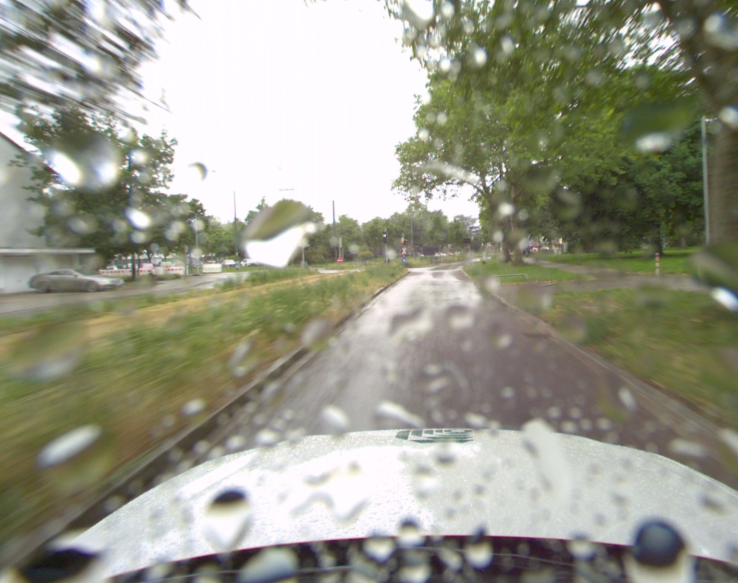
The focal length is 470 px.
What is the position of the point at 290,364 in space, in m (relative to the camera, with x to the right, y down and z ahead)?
(-1.03, 0.98, 6.79)

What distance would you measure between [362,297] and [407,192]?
23.5m

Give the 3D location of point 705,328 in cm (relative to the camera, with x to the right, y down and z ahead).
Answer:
(524, 59, 669)

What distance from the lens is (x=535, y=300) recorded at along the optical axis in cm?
1231

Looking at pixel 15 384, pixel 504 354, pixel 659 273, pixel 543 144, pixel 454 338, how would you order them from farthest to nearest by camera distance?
pixel 659 273
pixel 543 144
pixel 454 338
pixel 504 354
pixel 15 384

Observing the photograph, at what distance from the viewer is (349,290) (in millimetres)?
13428

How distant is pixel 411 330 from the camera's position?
9.40 meters

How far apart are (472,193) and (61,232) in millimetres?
29583

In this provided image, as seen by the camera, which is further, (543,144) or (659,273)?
(659,273)

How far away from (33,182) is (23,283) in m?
11.8

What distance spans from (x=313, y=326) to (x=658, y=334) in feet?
19.5

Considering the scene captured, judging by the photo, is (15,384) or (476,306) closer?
(15,384)

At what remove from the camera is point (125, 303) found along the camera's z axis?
17.6 m

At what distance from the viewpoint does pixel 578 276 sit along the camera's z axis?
1950cm

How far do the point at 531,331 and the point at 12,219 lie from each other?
40.1m

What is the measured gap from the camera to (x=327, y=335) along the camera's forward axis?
9040 mm

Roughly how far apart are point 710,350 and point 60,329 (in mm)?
13691

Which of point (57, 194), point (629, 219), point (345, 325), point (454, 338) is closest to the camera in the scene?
point (454, 338)

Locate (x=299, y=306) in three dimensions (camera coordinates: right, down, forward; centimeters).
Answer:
(-126, 26, 918)

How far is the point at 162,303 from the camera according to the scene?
18.4m

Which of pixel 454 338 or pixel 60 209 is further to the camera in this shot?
pixel 60 209

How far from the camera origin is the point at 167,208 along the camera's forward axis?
37.1 meters

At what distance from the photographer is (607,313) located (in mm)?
9245
